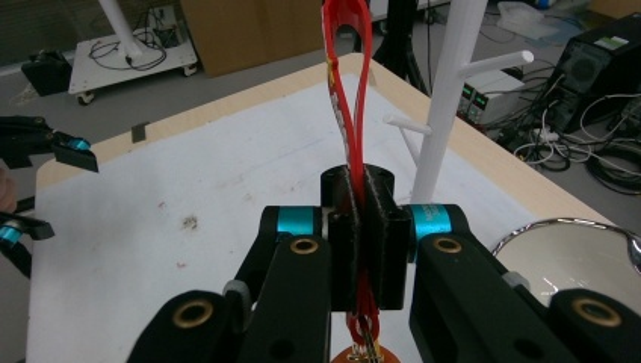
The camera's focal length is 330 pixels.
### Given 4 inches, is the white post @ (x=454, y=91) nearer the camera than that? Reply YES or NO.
NO

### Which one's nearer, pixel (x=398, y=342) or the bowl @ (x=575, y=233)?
The bowl @ (x=575, y=233)

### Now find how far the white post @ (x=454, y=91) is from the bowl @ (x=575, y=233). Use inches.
5.3 inches

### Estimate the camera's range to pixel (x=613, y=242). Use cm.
21.9 centimeters

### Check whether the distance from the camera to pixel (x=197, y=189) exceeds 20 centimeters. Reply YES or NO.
YES

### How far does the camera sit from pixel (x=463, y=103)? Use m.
1.388 meters

